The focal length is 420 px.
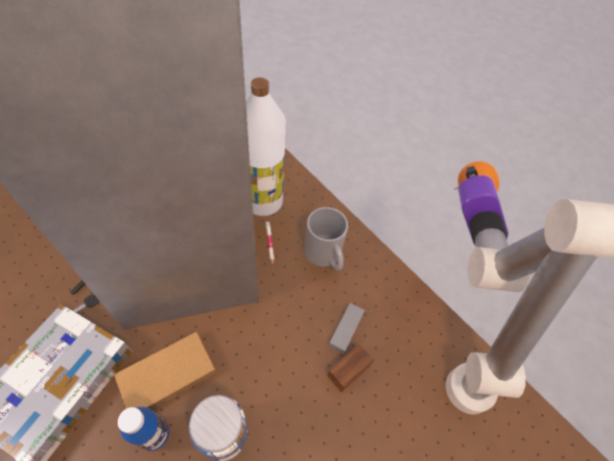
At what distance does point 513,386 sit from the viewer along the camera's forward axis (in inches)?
24.32

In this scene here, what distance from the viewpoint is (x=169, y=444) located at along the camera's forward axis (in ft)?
2.157

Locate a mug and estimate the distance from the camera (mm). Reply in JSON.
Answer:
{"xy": [328, 230], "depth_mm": 874}

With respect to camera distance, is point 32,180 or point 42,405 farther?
point 42,405

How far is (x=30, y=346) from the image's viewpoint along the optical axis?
678 mm

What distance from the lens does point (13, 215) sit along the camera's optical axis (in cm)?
86.8

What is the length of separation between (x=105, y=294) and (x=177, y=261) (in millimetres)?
132

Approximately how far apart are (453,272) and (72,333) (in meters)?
1.513

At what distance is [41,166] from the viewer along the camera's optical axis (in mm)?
406

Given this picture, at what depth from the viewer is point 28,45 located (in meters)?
0.311

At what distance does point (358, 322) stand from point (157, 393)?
14.31 inches

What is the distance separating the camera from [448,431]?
69.7 cm

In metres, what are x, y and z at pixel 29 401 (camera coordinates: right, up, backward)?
(-0.423, -0.261, -0.633)

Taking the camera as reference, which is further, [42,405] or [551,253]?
[42,405]

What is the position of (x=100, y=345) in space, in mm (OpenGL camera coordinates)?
(-342, -189, -687)

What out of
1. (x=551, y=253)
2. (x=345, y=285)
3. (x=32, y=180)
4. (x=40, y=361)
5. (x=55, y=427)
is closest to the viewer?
(x=32, y=180)

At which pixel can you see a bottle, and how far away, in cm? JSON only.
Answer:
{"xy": [143, 428], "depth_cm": 56.6}

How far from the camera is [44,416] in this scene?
0.623 meters

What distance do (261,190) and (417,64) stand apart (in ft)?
7.128

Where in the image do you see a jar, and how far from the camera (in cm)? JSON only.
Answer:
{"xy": [218, 427], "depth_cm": 57.3}
